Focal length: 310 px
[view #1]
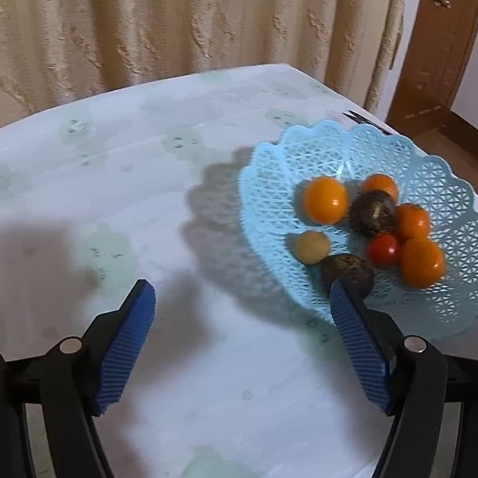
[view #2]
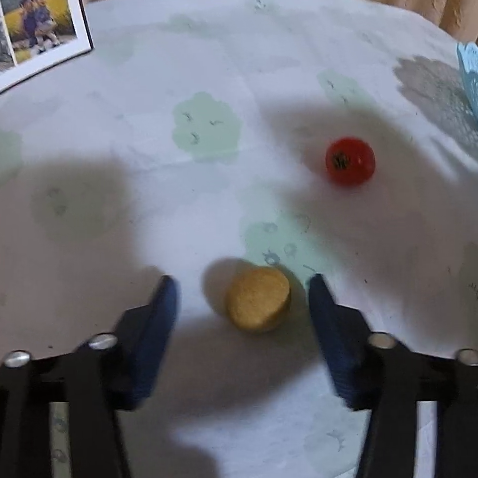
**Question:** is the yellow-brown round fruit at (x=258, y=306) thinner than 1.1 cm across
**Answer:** No.

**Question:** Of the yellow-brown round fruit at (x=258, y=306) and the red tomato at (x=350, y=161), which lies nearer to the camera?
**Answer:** The yellow-brown round fruit.

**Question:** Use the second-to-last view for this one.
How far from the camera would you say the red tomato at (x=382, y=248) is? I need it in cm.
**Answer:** 21.6 cm.

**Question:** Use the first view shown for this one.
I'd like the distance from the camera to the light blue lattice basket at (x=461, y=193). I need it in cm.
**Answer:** 23.2 cm.

